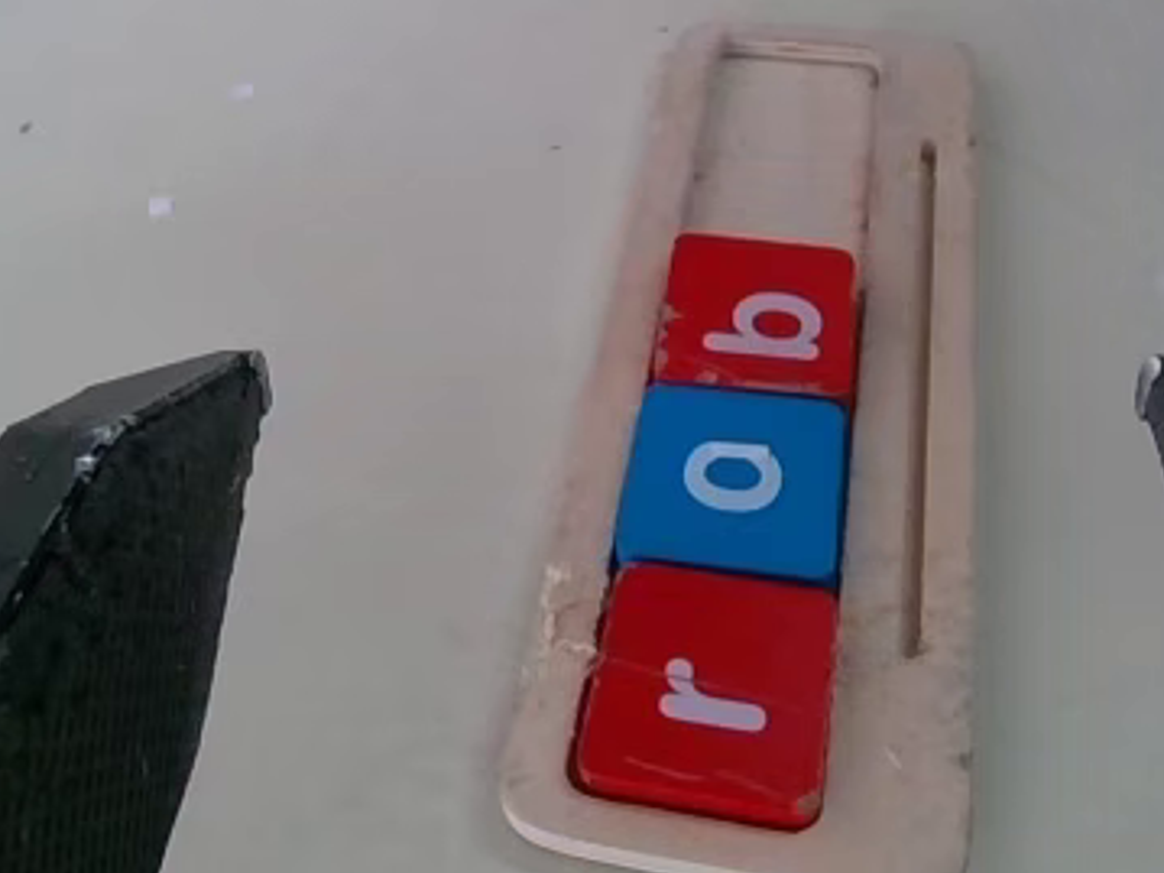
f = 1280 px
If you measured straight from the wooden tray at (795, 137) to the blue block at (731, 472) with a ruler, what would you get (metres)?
About 0.083 metres
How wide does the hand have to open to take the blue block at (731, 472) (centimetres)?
About 3.2 centimetres
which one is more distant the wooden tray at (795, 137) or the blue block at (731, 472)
The wooden tray
